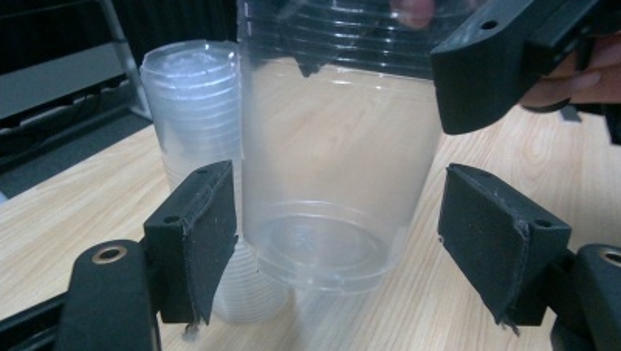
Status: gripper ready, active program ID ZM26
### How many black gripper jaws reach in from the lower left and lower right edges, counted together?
Two jaws

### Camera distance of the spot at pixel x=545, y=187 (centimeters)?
34.7 centimeters

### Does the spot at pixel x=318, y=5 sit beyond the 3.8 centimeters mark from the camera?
Yes

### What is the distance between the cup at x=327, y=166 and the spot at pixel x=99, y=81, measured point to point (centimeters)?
179.8 centimeters

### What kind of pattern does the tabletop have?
The tabletop has a light wood grain pattern.

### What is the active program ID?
ZM26

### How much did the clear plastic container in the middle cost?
Can't tell from the photo

